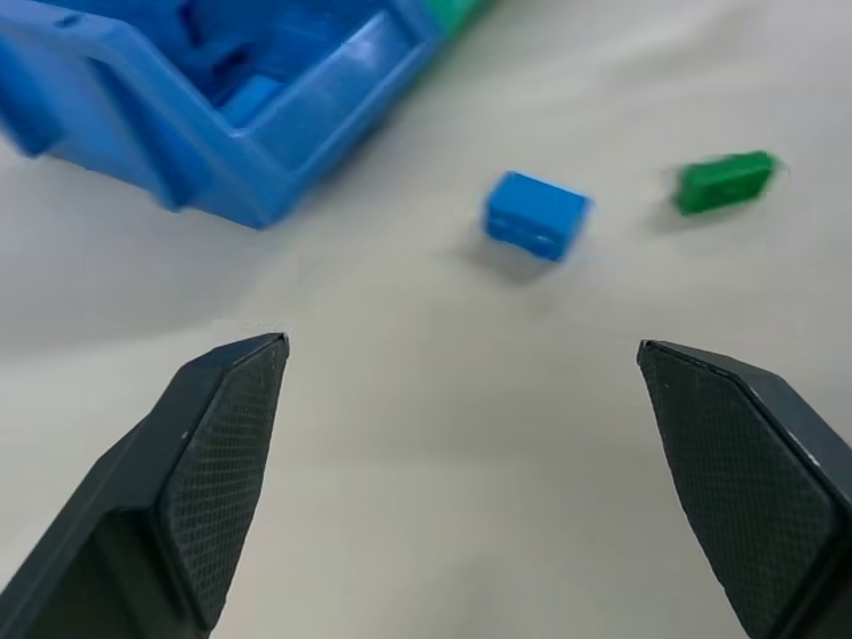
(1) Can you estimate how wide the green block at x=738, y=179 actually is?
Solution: 1.6 centimetres
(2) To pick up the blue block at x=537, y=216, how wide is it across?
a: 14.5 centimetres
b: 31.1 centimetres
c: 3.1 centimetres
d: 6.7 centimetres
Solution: c
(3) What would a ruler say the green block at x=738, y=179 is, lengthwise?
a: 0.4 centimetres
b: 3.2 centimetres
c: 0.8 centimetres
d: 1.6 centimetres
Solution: b
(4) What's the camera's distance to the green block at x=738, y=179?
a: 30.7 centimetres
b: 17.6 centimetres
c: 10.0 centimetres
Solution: b
